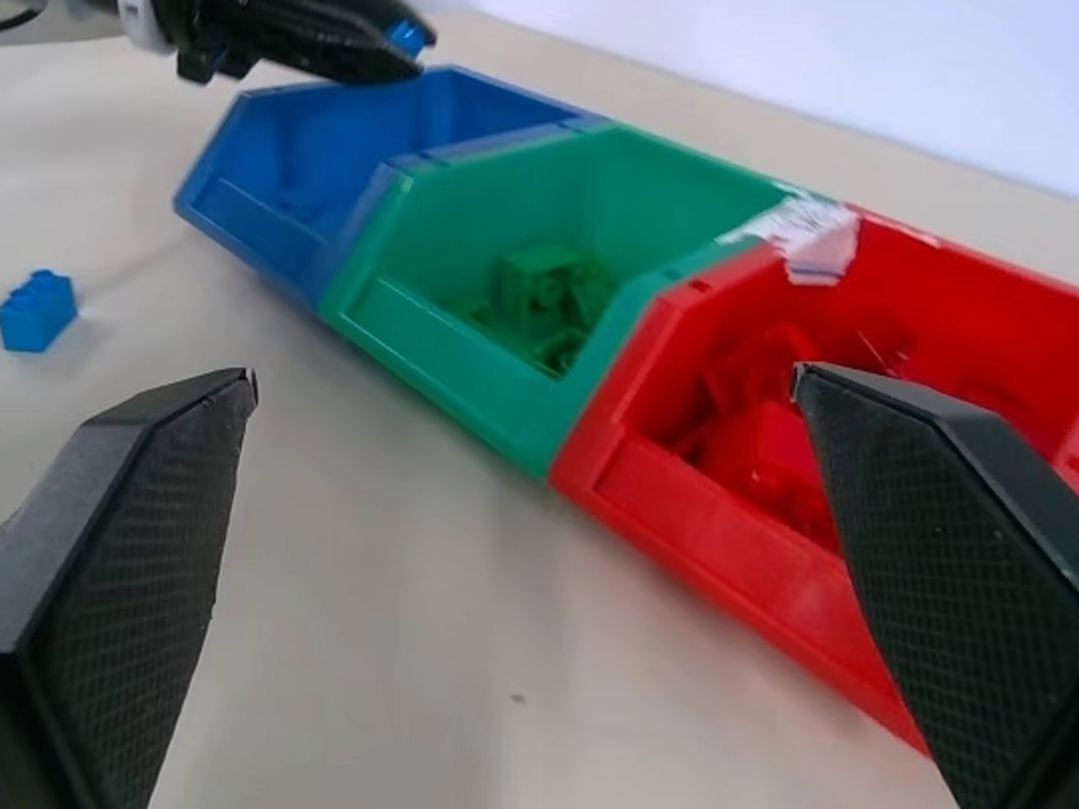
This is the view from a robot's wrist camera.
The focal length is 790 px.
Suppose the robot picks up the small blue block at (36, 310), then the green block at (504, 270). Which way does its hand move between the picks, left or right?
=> right
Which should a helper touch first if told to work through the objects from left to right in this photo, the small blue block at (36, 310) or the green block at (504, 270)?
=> the small blue block
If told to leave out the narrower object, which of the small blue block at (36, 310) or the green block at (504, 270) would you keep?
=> the green block
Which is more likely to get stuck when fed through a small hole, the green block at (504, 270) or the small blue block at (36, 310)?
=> the green block
